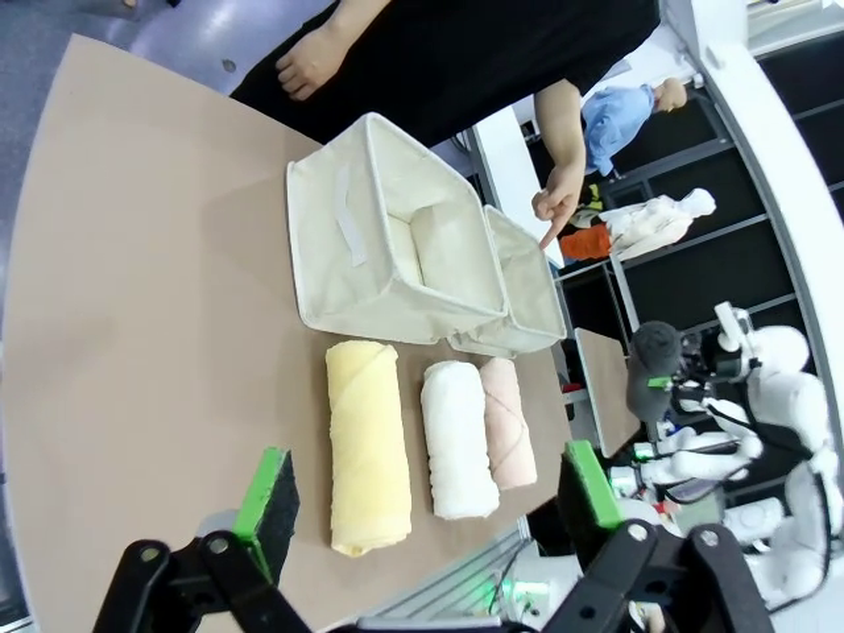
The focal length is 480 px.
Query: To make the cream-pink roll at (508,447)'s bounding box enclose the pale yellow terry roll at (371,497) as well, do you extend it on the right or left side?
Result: Left
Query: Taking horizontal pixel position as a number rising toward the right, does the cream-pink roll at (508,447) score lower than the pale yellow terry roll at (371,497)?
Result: No
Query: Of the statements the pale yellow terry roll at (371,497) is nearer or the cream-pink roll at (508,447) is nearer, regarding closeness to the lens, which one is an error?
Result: The cream-pink roll is nearer
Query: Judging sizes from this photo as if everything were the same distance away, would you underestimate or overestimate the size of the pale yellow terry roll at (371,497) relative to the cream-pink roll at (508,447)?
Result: Overestimate
